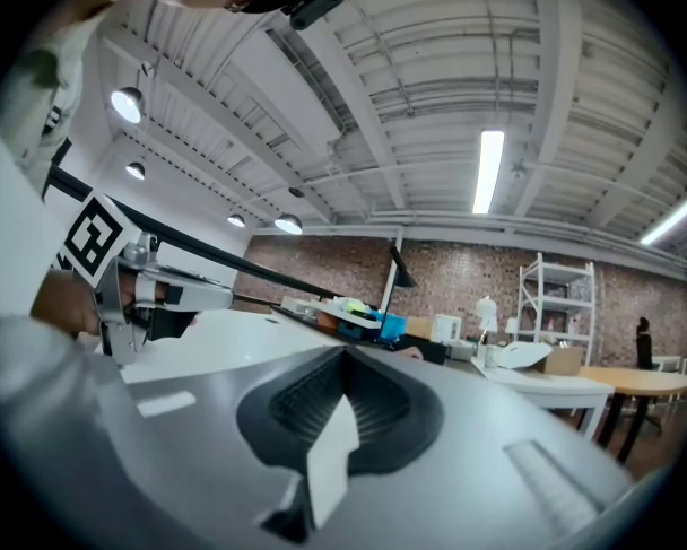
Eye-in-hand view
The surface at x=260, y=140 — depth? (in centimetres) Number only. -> 226.9
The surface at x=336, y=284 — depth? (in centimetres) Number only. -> 362.8
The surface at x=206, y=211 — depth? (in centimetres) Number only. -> 467.3
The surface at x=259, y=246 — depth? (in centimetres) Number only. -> 579.3
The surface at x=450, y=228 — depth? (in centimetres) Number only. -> 270.3
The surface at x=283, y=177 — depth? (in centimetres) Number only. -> 285.1
